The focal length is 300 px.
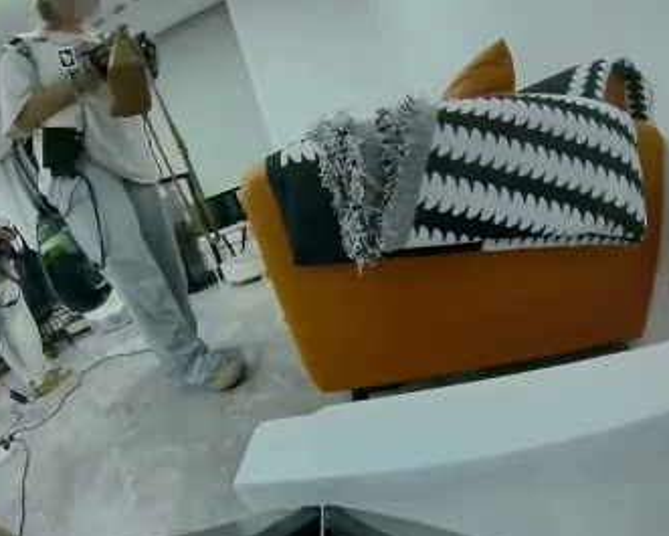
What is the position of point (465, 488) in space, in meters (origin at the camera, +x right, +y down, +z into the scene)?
(0.052, 0.079, 0.089)

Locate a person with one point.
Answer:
(102,140)

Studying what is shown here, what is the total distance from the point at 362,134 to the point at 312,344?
31.5 cm

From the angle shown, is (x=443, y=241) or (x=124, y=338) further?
(x=124, y=338)

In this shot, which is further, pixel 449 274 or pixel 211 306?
pixel 211 306

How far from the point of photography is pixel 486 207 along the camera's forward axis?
0.364 meters

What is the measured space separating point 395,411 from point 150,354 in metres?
1.719

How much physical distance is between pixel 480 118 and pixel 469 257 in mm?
180

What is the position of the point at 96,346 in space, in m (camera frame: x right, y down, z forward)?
(-1.859, 0.503, 1.939)

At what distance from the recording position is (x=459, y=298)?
1.413 ft

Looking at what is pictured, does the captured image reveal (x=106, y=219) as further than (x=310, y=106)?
No

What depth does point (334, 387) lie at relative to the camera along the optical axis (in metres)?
0.510

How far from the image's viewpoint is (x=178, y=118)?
2.768m

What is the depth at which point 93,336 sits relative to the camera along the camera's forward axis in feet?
7.514

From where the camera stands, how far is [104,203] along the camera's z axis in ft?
2.567

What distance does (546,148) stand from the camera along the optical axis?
0.353 meters

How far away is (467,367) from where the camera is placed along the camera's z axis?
1.568ft

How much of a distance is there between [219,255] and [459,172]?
107.66 inches
